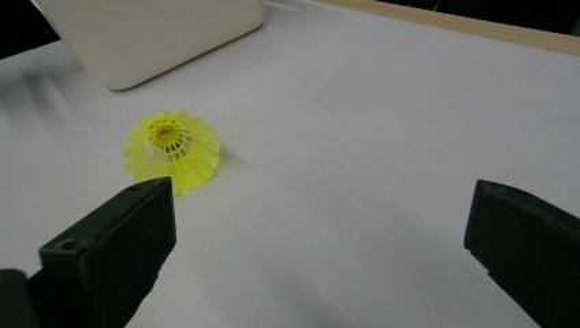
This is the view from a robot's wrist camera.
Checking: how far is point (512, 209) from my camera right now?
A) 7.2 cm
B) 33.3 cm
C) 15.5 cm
A

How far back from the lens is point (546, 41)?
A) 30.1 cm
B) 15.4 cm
A

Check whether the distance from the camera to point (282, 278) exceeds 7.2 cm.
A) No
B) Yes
B

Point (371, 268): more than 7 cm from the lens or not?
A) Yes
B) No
A

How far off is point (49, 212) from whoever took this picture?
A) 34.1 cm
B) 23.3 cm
B

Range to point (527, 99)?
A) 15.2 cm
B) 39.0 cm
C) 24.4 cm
C

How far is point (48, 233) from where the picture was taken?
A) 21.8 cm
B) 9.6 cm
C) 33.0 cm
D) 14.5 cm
A

